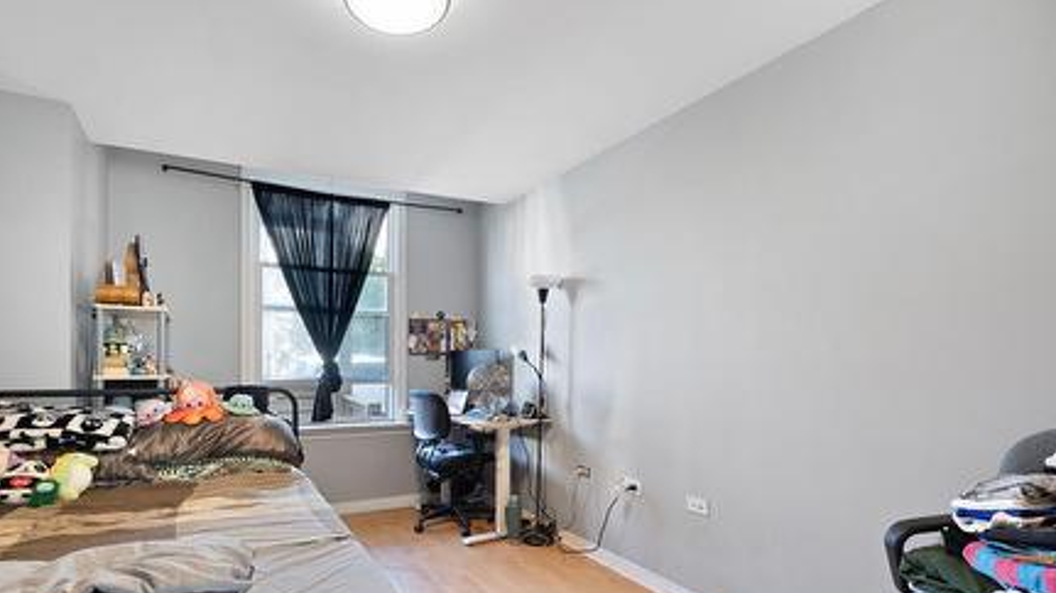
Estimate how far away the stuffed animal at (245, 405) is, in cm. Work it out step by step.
Opposite edges: (225, 409), (260, 409)
Real size ~ 17.3 cm
Apparent size = 260 - 225 = 35 px
Focal length ~ 520 px
Depth = focal length * real size / apparent size = 520 * 17.3 / 35 = 257.0 cm
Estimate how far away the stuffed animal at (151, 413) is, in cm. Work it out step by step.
Opposite edges: (134, 409), (171, 409)
Real size ~ 17.0 cm
Apparent size = 171 - 134 = 37 px
Depth = focal length * real size / apparent size = 520 * 17.0 / 37 = 238.9 cm
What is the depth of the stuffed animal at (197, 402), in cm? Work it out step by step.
Opposite edges: (165, 414), (225, 414)
Real size ~ 27.0 cm
Apparent size = 225 - 165 = 60 px
Depth = focal length * real size / apparent size = 520 * 27.0 / 60 = 234.0 cm
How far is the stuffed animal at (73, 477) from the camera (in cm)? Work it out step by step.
Opposite edges: (72, 452), (72, 501)
Real size ~ 17.3 cm
Apparent size = 501 - 452 = 49 px
Depth = focal length * real size / apparent size = 520 * 17.3 / 49 = 183.6 cm
